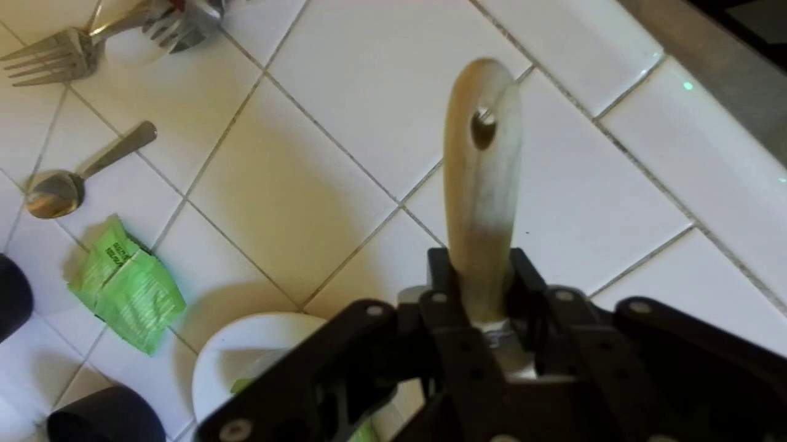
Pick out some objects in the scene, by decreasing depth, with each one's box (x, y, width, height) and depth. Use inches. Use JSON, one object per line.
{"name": "black cup", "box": [0, 254, 33, 88], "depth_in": 15.6}
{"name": "white plate", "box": [192, 313, 133, 109], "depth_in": 13.9}
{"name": "metal spoon", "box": [26, 121, 131, 98], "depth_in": 13.4}
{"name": "green wrapper", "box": [68, 217, 118, 138], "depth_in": 13.1}
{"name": "metal fork", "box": [0, 0, 151, 87], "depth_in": 12.1}

